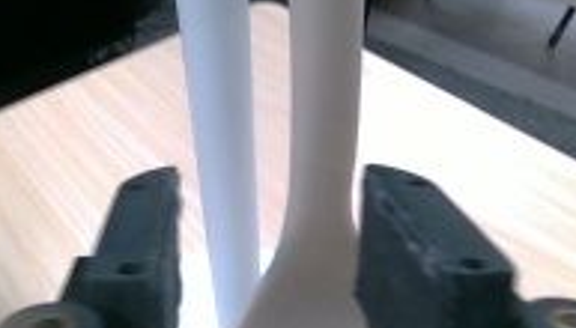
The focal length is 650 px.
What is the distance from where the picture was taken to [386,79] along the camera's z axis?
0.562 meters

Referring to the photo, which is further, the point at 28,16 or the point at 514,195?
the point at 28,16

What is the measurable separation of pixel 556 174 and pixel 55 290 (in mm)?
342

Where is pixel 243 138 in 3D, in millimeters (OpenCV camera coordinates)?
(-14, -8, 198)

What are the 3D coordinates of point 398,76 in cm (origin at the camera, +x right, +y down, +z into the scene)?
(9.1, -7.4, 56.5)

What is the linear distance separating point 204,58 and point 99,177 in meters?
0.310

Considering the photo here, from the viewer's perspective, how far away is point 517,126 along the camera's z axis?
168.2cm

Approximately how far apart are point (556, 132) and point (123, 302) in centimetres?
172.5

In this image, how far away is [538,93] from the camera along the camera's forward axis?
1.781 m

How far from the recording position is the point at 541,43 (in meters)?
1.967

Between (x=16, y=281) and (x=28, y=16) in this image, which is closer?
(x=16, y=281)

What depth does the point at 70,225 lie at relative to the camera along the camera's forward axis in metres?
0.425

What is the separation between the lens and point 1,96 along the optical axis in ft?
2.785

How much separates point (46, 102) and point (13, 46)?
1.168 ft

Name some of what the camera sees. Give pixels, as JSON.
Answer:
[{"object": "spoon", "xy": [329, 272]}]

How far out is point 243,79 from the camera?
185 mm

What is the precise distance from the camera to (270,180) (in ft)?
1.521
